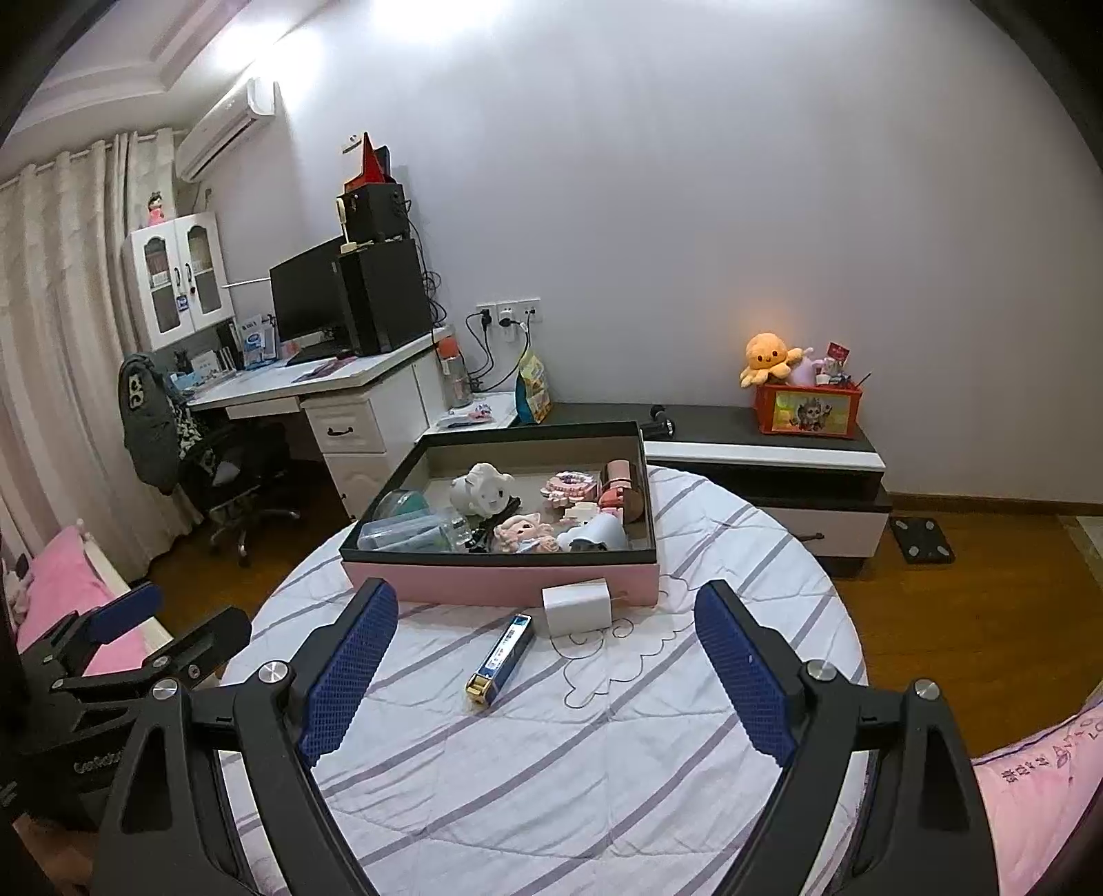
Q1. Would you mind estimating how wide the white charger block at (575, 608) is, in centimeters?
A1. 5.0

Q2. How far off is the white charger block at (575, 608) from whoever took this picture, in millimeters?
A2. 302

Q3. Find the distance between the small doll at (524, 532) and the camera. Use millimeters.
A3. 370

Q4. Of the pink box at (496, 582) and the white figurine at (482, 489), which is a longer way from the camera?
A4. white figurine

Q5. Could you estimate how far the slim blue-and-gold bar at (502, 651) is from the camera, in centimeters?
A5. 29.2

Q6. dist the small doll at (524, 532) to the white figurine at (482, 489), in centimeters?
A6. 7.4

